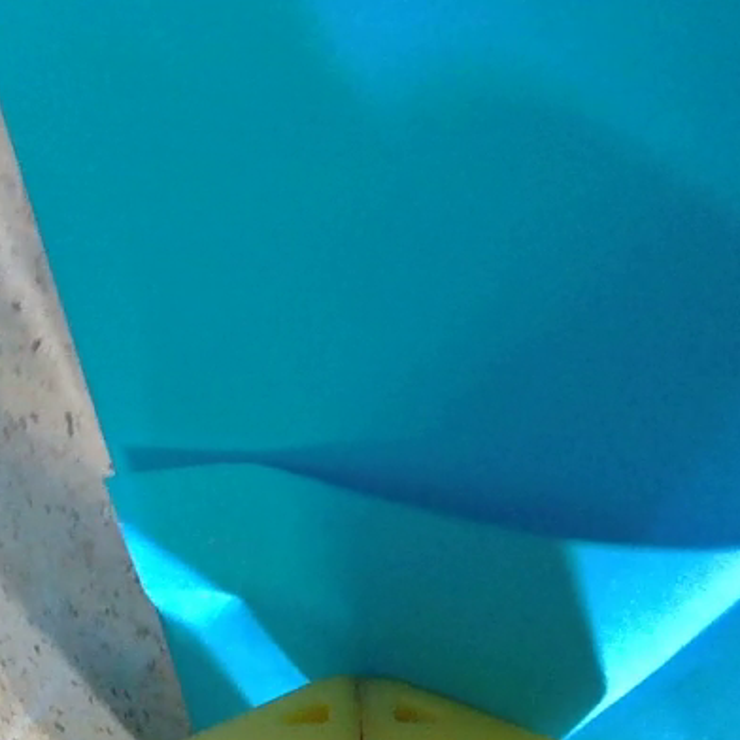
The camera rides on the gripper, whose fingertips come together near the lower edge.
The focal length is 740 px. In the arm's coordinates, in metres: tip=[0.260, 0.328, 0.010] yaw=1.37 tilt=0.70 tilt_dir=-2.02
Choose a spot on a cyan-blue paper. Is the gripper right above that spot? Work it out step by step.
Cyan-blue paper: at (504, 272)
Going straight down, the gripper lands at: (367, 712)
Gap right in the picture ≈ 0.017 m
Gap up in the picture ≈ 0.056 m
Picture right, in the arm's axes = (cos(yaw), sin(yaw)) = (cos(1.37), sin(1.37)) = (0.199, 0.980)
Picture up, in the arm's axes = (-sin(yaw), cos(yaw)) = (-0.980, 0.199)
Move = gap right * picture right + gap up * picture up = 0.017 * (0.199, 0.980) + 0.056 * (-0.980, 0.199) = (-0.051, 0.028) m
New position = tip + move = (0.260, 0.328) + (-0.051, 0.028) = (0.209, 0.356) m
Length of the move = sqrt((-0.051)^2 + 0.028^2) = 0.058 m
Lined up (within 0.02 m)? 0.058 >= 0.02, so no
